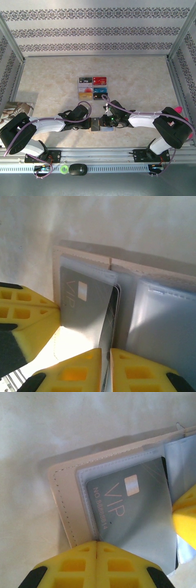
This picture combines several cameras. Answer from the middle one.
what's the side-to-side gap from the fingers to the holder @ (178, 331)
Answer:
1.3 inches right
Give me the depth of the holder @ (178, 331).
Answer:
2.8 inches
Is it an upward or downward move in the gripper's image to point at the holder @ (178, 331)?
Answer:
Up
